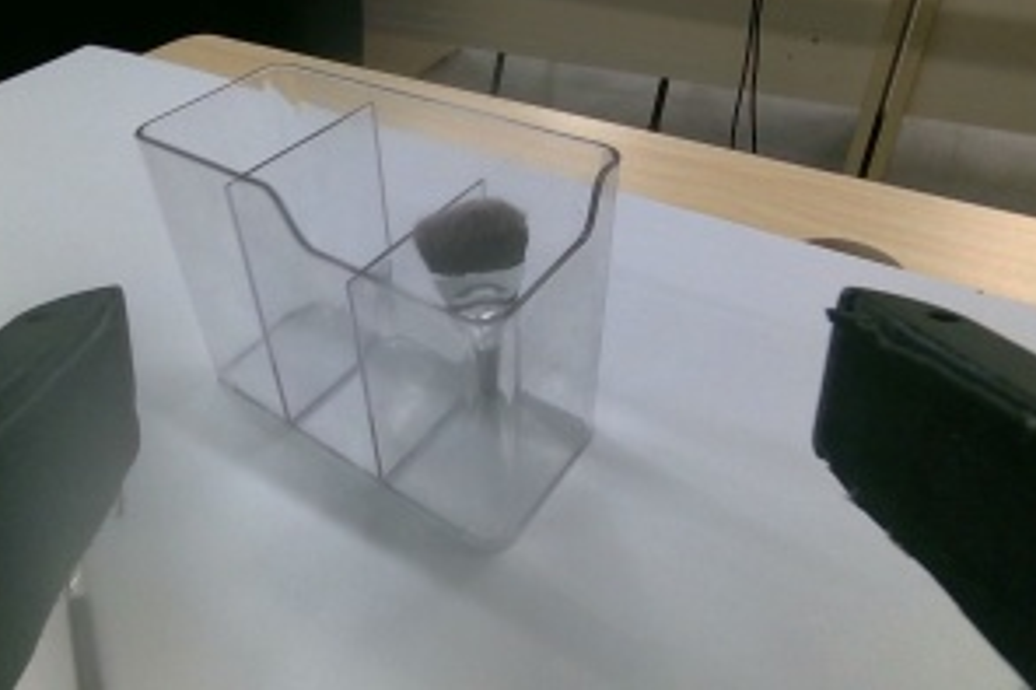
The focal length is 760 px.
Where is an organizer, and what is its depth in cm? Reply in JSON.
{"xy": [309, 162], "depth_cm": 22.1}
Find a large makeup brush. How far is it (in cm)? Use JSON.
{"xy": [474, 232], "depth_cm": 21.8}
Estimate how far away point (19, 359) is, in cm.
7.2
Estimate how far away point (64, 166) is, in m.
0.430
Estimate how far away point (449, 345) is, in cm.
17.3
